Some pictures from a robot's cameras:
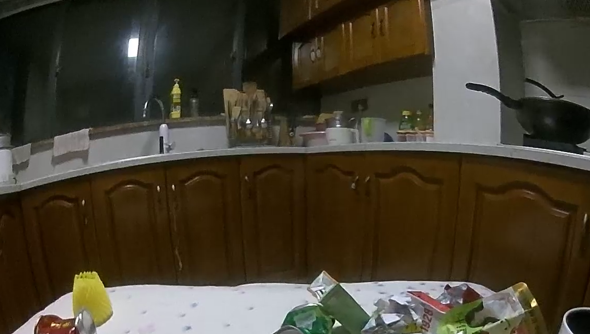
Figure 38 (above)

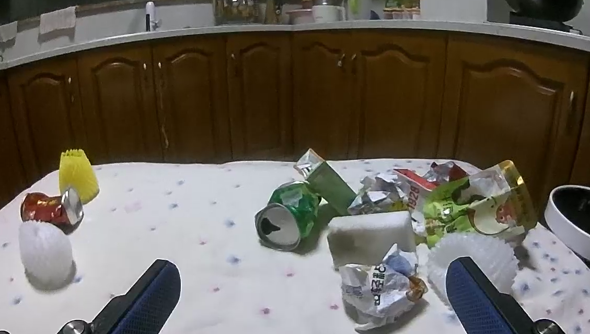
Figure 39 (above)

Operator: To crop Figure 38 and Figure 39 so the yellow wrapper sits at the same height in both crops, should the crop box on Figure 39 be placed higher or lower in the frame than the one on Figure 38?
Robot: Higher
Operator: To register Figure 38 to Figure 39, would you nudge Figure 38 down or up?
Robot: Up
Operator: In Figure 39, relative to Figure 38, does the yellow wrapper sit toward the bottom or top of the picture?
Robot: Top
